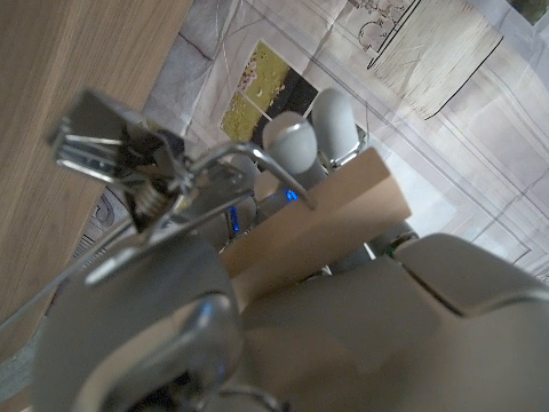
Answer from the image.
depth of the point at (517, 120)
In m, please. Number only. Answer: 0.338
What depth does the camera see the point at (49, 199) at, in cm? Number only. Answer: 45.7
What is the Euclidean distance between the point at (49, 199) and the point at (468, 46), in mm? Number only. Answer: 665
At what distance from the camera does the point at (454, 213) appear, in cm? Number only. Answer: 40.3
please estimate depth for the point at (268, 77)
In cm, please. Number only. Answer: 39.9
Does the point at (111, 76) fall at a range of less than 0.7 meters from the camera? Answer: Yes
